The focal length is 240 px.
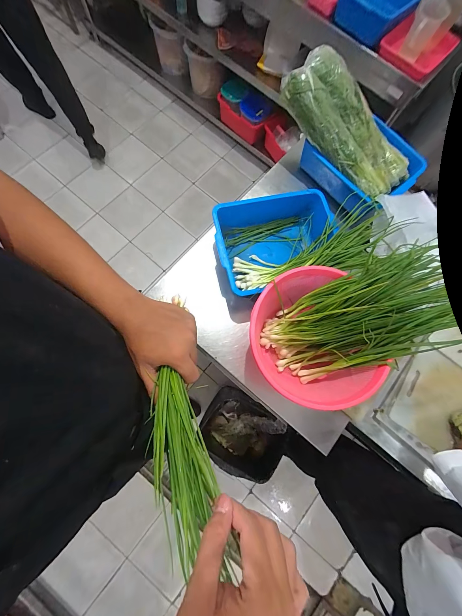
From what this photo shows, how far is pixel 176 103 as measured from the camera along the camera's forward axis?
182.4 cm

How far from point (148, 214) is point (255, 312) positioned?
1.46 m

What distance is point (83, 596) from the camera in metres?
1.15

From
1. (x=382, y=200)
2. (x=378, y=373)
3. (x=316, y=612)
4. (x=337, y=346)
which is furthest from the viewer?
(x=316, y=612)

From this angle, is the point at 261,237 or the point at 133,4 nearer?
the point at 261,237

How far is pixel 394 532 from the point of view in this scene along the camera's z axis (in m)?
0.45

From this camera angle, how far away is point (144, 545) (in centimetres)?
120.2

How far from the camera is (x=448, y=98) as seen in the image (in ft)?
3.32

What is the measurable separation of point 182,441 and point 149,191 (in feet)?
5.79

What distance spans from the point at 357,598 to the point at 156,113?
3.25m

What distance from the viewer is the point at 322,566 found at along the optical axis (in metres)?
1.30

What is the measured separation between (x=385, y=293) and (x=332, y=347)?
15.3 centimetres

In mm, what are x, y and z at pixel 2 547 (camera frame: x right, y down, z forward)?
(-151, 158, 161)

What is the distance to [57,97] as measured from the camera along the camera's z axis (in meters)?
1.50

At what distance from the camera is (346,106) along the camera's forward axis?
0.64 meters

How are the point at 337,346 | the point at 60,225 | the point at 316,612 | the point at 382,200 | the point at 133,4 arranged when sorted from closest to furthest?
the point at 60,225 → the point at 337,346 → the point at 382,200 → the point at 316,612 → the point at 133,4

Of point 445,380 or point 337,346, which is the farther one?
point 445,380

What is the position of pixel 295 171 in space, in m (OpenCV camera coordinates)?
(0.204, -0.433, 0.773)

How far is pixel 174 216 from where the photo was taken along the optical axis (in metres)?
1.67

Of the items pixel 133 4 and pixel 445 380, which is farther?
pixel 133 4

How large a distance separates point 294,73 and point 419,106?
1.08 metres

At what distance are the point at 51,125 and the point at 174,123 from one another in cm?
86.1

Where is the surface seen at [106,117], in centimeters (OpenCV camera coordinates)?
(-97.6, -148.8, 190.9)
